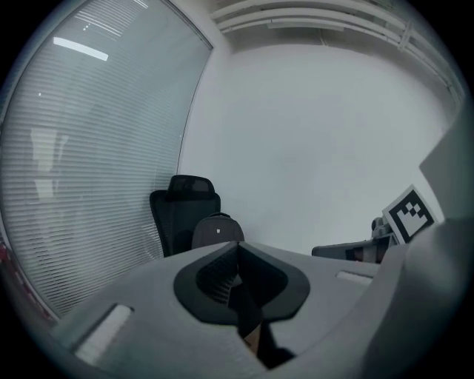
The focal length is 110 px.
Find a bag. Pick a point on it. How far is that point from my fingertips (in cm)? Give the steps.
Where the fingertips would meet: at (244, 239), depth ≈ 11.0 cm
Bag: at (218, 228), depth ≈ 70.7 cm
Forward = object depth − fingertip depth = 70.7 − 11.0 = 59.7 cm
Right of the fingertips ≈ -13.3 cm
Down from the fingertips ≈ 21.1 cm
Straight-line distance = √(forward² + right² + down²) = √(59.7² + (-13.3)² + 21.1²) = 64.7 cm
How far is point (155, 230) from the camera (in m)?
0.678
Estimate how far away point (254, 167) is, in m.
0.806
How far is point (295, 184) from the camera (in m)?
0.734
